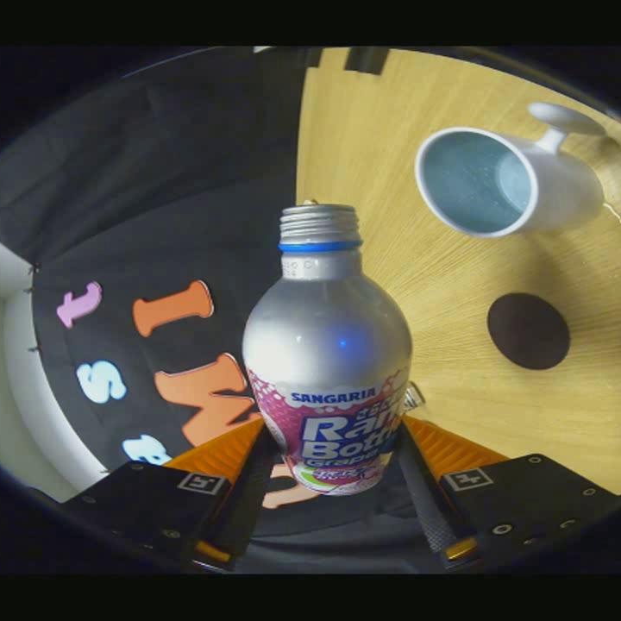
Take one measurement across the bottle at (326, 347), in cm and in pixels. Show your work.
True size ≈ 6.0 cm
Edge pixels: (244, 333), (410, 363)
Apparent size = √((410 - 244)² + (363 - 333)²) = 169 px
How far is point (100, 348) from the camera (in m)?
0.608
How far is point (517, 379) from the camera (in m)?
0.193
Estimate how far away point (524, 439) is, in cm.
20.0
